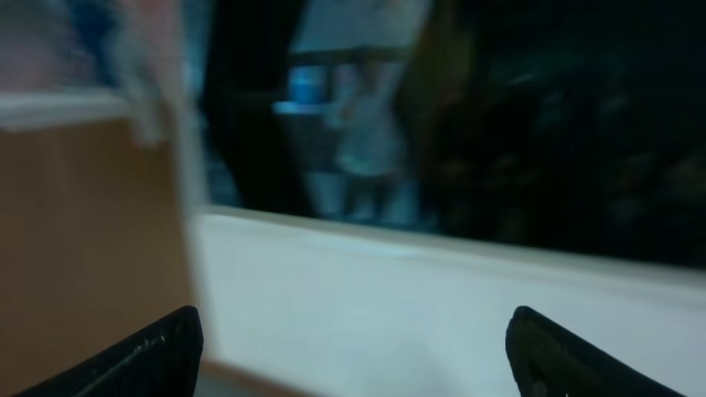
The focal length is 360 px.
At what distance from the camera does the point at (628, 52) appear?
A: 232.4 centimetres
B: 46.8 centimetres
C: 79.9 centimetres
D: 136.3 centimetres
B: 46.8 centimetres
At what distance from the camera does the point at (389, 228) appear?
A: 41.3 centimetres
B: 16.9 centimetres
C: 26.4 centimetres
D: 64.5 centimetres
D: 64.5 centimetres
At what distance from the camera does the point at (522, 180) appear?
A: 163.6 centimetres
B: 55.1 centimetres
C: 79.2 centimetres
D: 113.8 centimetres
B: 55.1 centimetres
At what distance from the camera does the point at (610, 15) appear?
A: 46.6 centimetres
B: 201.2 centimetres
C: 96.8 centimetres
A: 46.6 centimetres
